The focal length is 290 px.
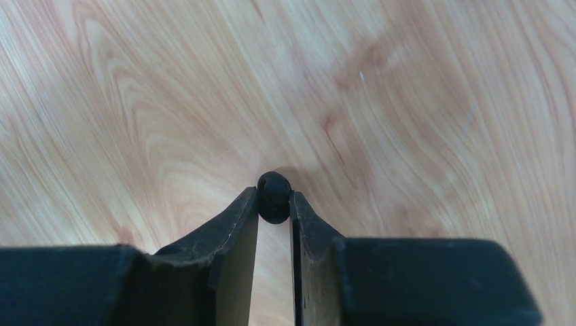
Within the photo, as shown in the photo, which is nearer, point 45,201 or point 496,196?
point 496,196

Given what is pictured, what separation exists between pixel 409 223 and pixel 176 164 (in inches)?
5.06

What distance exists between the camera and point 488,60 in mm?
128

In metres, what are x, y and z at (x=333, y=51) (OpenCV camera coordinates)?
(0.023, -0.052, 0.137)

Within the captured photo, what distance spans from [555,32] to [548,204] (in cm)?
7.6

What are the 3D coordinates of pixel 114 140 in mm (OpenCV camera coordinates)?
(-98, -12, 166)

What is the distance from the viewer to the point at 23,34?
0.528 feet

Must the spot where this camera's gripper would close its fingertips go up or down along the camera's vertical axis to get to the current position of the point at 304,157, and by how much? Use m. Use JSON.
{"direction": "up", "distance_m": 0.020}

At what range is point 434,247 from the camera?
3.4cm

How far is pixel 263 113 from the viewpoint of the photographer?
0.488 ft

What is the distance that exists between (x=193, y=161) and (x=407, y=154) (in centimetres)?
11.1

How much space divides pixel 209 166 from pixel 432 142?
0.114m

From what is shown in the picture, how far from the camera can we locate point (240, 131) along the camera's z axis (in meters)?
0.153

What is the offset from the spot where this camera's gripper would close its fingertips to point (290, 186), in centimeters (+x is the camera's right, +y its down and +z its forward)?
(0.9, -0.5, 0.5)

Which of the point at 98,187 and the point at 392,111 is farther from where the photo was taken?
the point at 98,187

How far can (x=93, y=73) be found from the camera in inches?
6.26

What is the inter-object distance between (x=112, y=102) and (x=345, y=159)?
0.131 meters

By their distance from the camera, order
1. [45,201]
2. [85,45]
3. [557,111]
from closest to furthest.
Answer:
1. [557,111]
2. [85,45]
3. [45,201]

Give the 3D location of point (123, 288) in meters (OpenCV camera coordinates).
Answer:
(-0.019, 0.015, 0.033)

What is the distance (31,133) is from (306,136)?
0.542 ft

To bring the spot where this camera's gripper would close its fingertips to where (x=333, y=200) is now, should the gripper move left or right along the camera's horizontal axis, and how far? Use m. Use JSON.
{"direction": "right", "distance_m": 0.031}

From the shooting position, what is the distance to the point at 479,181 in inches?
5.47

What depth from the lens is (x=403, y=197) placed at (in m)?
0.146

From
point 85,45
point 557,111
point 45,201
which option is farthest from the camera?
point 45,201

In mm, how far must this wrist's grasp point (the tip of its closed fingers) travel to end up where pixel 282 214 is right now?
12

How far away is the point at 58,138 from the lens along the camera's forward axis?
17.2 centimetres

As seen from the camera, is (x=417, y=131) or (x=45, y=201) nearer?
(x=417, y=131)
